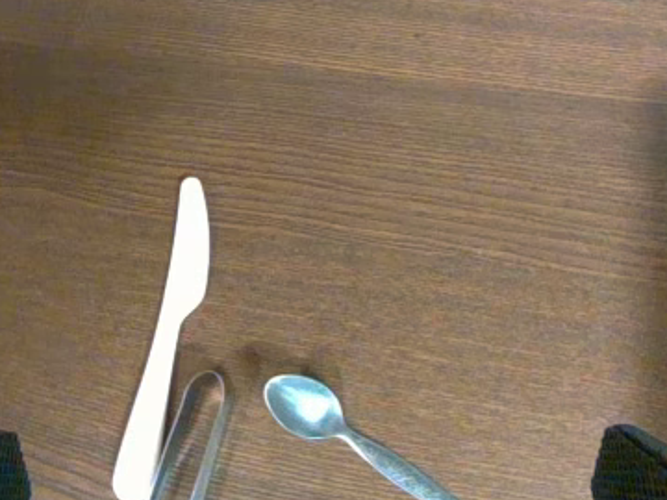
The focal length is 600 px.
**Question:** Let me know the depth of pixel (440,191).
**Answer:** about 33.8cm

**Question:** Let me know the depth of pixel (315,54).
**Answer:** about 37.2cm

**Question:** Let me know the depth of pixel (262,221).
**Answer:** about 34.4cm

